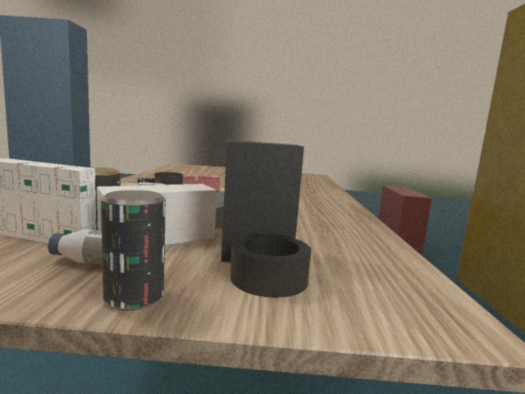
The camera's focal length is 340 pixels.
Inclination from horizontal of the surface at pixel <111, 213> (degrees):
90
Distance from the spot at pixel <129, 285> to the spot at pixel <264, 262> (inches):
6.0
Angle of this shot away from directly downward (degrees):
79
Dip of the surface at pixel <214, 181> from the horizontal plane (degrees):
90
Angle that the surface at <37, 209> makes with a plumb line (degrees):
0
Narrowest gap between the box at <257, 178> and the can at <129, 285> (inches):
4.6
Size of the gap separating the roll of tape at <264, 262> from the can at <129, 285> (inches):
3.5
